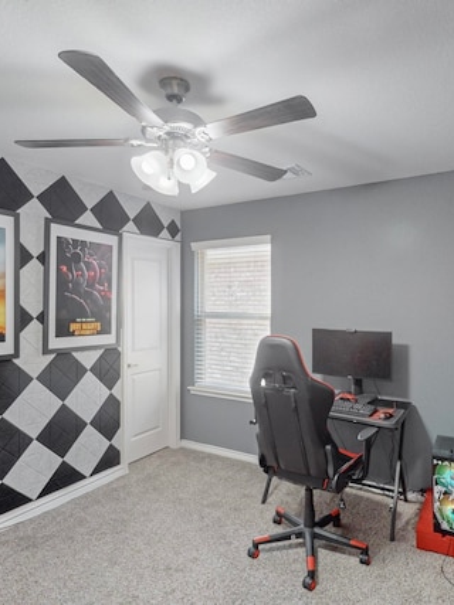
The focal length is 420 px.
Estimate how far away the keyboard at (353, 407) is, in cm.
288.5
